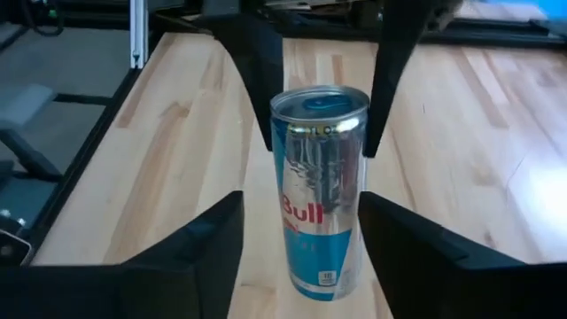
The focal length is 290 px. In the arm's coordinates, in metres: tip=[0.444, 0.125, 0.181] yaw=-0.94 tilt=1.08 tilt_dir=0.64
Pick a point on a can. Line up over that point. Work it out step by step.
Can: pixel (320, 204)
Where the gripper would land: (299, 281)
Error right in the picture ~ 0.009 m
Error up in the picture ~ 0.021 m
Picture right, in the arm's axes = (cos(yaw), sin(yaw)) = (cos(-0.94), sin(-0.94)) = (0.590, -0.808)
Picture up, in the arm's axes = (-sin(yaw), cos(yaw)) = (0.808, 0.590)
Move = error right * picture right + error up * picture up = 0.009 * (0.590, -0.808) + 0.021 * (0.808, 0.590) = (0.022, 0.005) m
Target = tip + move = (0.444, 0.125) + (0.022, 0.005) = (0.466, 0.130) m
Distance to move = sqrt(0.022**2 + 0.005**2) = 0.023 m
Lined up before moving (within 0.02 m)? 0.023 >= 0.02, so no
